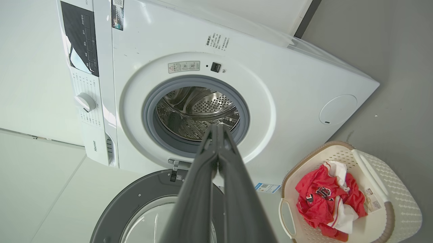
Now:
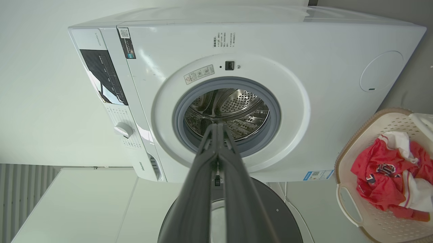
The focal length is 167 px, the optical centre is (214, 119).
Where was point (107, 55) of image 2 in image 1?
[91, 17]
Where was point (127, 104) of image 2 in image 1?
[97, 75]
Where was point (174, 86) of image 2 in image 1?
[155, 71]
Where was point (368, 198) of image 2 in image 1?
[304, 214]
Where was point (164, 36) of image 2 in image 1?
[159, 18]
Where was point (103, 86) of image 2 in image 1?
[73, 49]
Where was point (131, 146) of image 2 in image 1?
[89, 122]
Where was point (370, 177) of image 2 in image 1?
[310, 196]
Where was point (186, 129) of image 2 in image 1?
[154, 119]
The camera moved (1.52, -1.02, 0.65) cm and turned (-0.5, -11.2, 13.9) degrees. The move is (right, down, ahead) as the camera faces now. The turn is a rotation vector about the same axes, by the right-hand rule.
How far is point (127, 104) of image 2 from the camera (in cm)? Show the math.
Match in image 1: (97, 75)
Lens distortion: small
Without the rotation = (97, 75) rotated by (0.5, 11.2, -13.9) degrees = (134, 101)
Parallax in x = 134 - 127 = 7 px, too small to triangulate
Depth by eye ≈ 48.1 cm
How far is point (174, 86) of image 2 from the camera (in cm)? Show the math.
Match in image 1: (155, 71)
Lens distortion: small
Without the rotation = (155, 71) rotated by (0.5, 11.2, -13.9) degrees = (180, 83)
Parallax in x = 180 - 174 = 6 px, too small to triangulate
Depth by eye ≈ 45.4 cm
